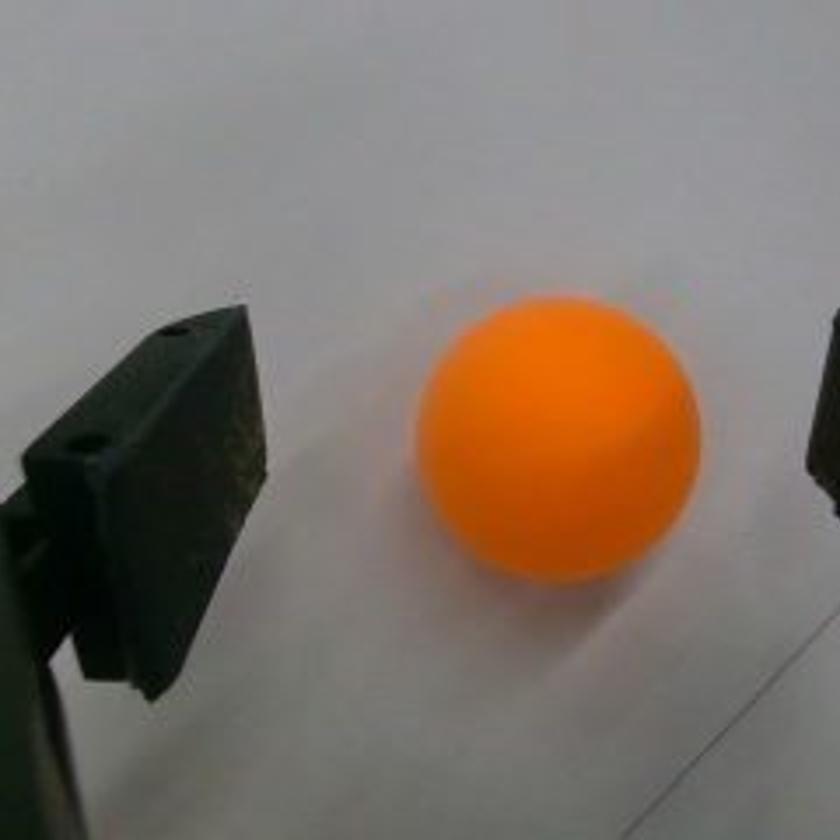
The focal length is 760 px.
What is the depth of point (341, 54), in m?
0.152
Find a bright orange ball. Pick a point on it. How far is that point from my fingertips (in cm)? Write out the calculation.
Where the fingertips would meet: at (523, 387), depth ≈ 10.8 cm
Bright orange ball: at (558, 421), depth ≈ 9.3 cm
Ahead = object depth - fingertip depth = 9.3 - 10.8 = -1.5 cm
Right of the fingertips ≈ 0.4 cm
Down from the fingertips ≈ 0.5 cm
Total distance = √(ahead² + right² + down²) = √((-1.5)² + 0.4² + 0.5²) = 1.6 cm
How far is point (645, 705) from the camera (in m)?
0.118
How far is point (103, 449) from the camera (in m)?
0.068
